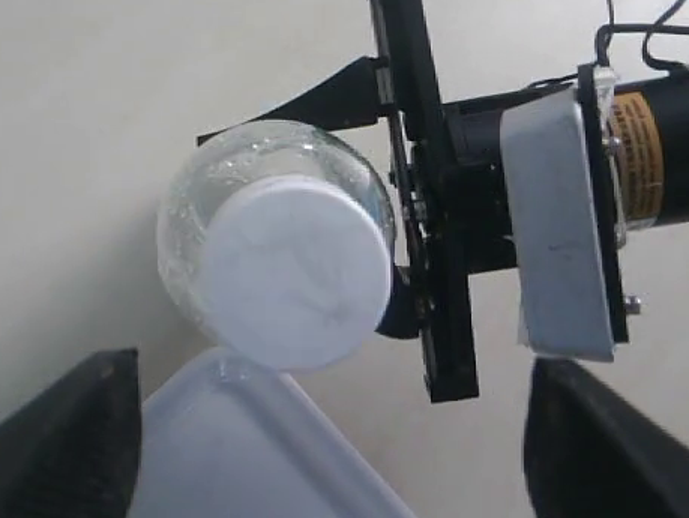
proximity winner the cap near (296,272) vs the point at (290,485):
the cap near (296,272)
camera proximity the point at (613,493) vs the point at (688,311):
the point at (613,493)
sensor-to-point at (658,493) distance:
81 millimetres
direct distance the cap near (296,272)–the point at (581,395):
67 millimetres
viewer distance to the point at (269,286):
152 millimetres
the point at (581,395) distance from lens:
103 millimetres
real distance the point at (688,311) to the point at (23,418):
442 millimetres
